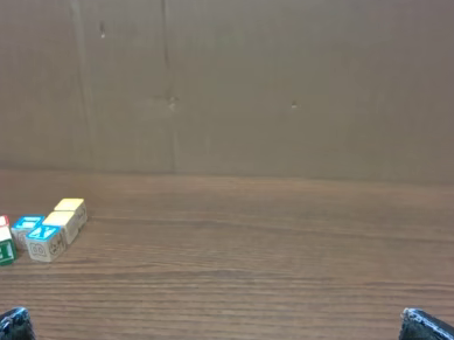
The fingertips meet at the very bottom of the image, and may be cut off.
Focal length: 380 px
How far left or right should I steer the arm to line up with the block @ (44, 240) in cm? Digits only. Use signs: + is left.
19.0
Ignoring left-right and up-down, how far ahead of the fingers along the gripper's axis is the block @ (44, 240) in cm? Digits only.
28.7
